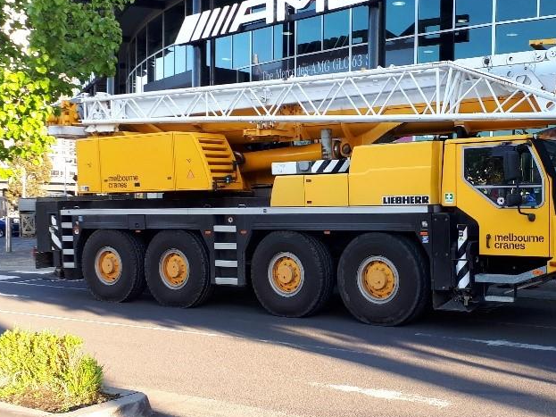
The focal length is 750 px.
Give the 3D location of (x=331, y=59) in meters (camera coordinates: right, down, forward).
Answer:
(1.51, -4.19, 21.14)

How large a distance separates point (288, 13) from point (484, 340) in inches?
519

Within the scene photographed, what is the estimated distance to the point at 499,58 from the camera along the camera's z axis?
33.4 feet

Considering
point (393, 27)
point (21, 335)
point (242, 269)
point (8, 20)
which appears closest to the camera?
point (21, 335)

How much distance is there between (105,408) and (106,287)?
26.0 ft

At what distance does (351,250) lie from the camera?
415 inches

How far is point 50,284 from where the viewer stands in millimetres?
16796

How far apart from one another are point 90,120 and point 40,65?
6.53 metres

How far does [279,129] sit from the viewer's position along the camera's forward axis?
484 inches

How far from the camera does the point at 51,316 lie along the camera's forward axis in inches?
463

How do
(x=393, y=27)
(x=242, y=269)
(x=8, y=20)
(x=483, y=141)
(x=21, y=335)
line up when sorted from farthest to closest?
(x=393, y=27) → (x=242, y=269) → (x=483, y=141) → (x=8, y=20) → (x=21, y=335)

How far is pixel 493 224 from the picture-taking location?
9.66m

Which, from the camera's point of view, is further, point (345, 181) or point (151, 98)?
point (151, 98)

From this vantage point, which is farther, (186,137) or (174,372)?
(186,137)

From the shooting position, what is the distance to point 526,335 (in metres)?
9.47

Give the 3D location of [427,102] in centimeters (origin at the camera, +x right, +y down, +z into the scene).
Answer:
(212, -151, 1057)

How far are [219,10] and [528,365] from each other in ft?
52.7

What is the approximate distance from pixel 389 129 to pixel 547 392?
5647 millimetres

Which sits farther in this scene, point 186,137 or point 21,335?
point 186,137

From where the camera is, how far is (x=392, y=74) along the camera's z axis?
10.7 m

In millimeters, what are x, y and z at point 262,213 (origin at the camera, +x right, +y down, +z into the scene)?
(-223, 81, 11484)

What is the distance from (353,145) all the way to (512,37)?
7787mm

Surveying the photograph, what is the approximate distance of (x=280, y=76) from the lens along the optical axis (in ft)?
74.0
